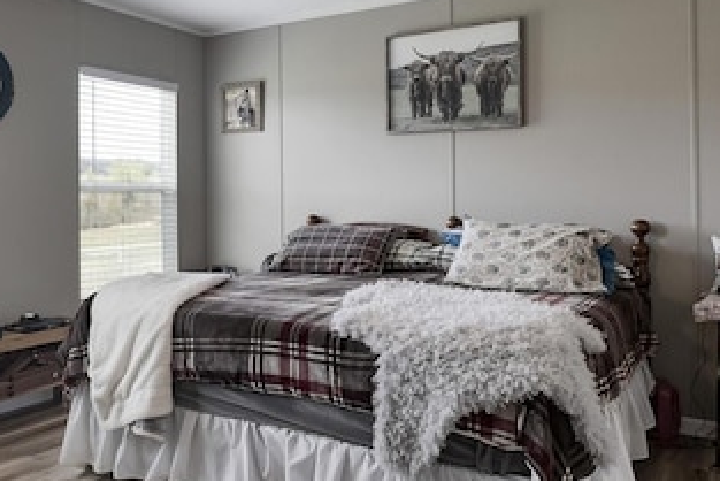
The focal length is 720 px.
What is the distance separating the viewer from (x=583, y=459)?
2.28m

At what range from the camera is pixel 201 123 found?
5415 millimetres

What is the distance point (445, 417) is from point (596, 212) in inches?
92.4

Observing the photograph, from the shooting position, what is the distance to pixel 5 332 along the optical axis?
141 inches

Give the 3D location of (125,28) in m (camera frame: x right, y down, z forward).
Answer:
(-1.60, -1.45, 4.66)

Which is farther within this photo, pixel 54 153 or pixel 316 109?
pixel 316 109

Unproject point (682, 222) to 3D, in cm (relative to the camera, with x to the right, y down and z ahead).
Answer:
(160, -11, 405)

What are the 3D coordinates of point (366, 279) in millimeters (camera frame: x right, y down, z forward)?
(16, 201, 3971)

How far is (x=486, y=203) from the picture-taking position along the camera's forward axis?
448cm

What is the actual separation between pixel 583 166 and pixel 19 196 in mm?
3202

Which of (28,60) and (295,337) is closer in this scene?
(295,337)

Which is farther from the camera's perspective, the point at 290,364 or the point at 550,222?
the point at 550,222

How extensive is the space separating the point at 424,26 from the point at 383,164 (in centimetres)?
91

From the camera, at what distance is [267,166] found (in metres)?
5.20

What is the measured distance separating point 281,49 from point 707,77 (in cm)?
260

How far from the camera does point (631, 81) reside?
4.12m

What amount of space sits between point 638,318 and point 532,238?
0.60m

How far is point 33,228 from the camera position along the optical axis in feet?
13.3

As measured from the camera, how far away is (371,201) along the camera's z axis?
15.8ft

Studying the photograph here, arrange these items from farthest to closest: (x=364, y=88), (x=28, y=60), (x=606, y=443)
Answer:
(x=364, y=88), (x=28, y=60), (x=606, y=443)

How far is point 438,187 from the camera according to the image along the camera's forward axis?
15.1ft

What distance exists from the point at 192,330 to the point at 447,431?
1090 millimetres

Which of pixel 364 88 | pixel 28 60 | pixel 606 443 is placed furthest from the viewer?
pixel 364 88
